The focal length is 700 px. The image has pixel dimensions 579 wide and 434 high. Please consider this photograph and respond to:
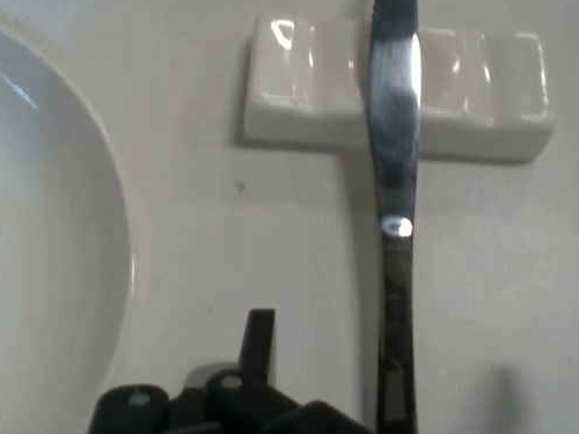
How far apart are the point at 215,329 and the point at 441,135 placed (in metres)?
0.10

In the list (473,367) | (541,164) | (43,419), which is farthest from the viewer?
(541,164)

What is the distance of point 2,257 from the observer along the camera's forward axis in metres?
0.21

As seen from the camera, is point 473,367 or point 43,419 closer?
point 43,419

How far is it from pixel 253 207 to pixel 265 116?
3.0 centimetres

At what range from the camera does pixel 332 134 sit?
0.747 ft

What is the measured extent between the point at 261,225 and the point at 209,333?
38mm

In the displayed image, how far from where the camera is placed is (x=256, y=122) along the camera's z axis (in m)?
0.23

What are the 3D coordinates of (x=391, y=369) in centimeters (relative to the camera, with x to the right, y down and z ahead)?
(3.0, 4.4, 20.3)

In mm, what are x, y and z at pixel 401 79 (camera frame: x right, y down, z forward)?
(35, -43, 218)

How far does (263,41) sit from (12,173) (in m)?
0.09

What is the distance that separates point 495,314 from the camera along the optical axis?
0.22 m

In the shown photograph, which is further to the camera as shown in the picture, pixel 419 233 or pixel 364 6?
pixel 364 6

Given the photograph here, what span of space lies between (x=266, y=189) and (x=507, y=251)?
8.1cm

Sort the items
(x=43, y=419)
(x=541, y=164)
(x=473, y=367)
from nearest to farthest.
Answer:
1. (x=43, y=419)
2. (x=473, y=367)
3. (x=541, y=164)

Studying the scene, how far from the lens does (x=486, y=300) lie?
22.1 centimetres

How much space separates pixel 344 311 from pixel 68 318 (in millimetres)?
82

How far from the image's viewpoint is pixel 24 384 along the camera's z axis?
199 mm

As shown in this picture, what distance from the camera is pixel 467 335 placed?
8.54 inches

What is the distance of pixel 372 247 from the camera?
225 millimetres

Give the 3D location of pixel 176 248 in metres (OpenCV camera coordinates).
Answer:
(-0.036, 0.010, 0.222)

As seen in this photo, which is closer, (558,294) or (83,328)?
(83,328)

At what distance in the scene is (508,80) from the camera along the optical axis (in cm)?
22.6
